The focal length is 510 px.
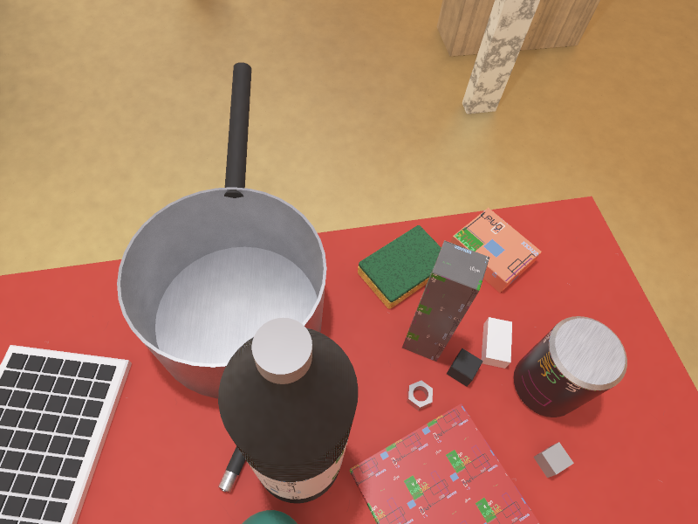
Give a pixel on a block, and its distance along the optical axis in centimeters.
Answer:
[496,342], 57.7 centimeters

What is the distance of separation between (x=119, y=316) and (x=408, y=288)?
13.24 inches

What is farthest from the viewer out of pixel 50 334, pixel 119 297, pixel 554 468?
pixel 50 334

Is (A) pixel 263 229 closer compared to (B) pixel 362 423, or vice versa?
(B) pixel 362 423

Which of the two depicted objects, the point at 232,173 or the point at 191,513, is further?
the point at 232,173

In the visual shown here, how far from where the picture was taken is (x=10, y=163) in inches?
66.00

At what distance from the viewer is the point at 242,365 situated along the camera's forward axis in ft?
0.967

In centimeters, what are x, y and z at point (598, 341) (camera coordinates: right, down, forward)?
(23.8, 7.6, 48.6)

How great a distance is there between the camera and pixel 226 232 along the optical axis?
611mm

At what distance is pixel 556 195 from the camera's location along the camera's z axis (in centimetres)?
174.3

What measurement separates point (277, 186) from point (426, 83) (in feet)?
2.492

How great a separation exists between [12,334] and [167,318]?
0.169 m

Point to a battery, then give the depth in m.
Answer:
(232, 472), 0.498 m

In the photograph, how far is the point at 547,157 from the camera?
1828 millimetres

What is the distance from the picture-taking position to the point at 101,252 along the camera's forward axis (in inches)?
60.15

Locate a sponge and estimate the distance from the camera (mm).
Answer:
(400, 266), 615 mm

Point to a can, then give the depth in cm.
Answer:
(570,367), 47.2 cm

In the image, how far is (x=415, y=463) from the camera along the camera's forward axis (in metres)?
0.515

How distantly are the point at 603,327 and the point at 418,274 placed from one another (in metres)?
0.207

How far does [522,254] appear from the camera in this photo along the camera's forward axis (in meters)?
0.631

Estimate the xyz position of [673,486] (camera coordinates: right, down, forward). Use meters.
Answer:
(0.336, 0.233, 0.529)
